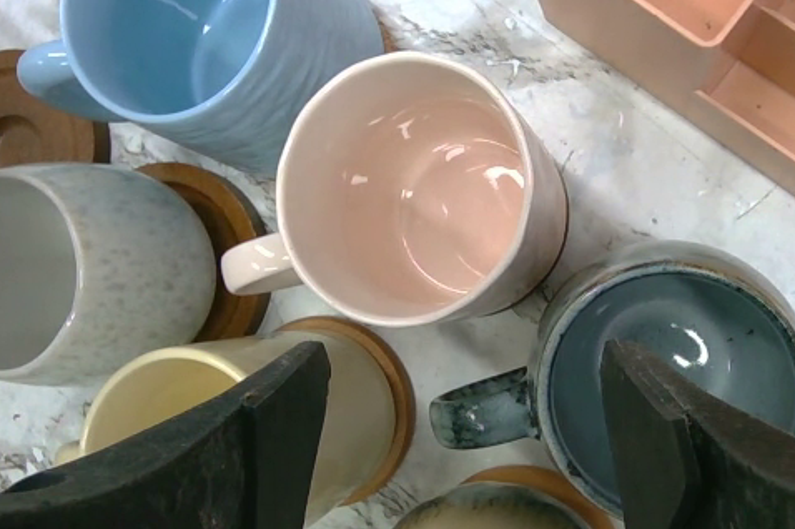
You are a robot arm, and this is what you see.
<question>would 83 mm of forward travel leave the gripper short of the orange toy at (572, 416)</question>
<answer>not in view</answer>
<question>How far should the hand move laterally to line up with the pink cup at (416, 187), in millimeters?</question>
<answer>left 25 mm</answer>
